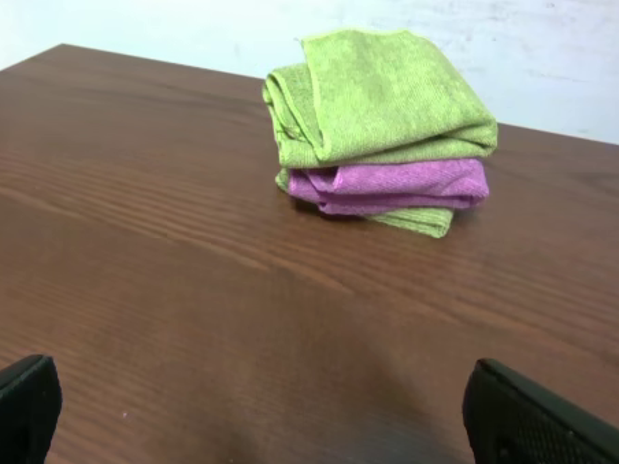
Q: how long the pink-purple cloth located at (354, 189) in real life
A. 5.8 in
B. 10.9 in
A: A
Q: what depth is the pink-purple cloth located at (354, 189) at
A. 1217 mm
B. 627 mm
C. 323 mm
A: C
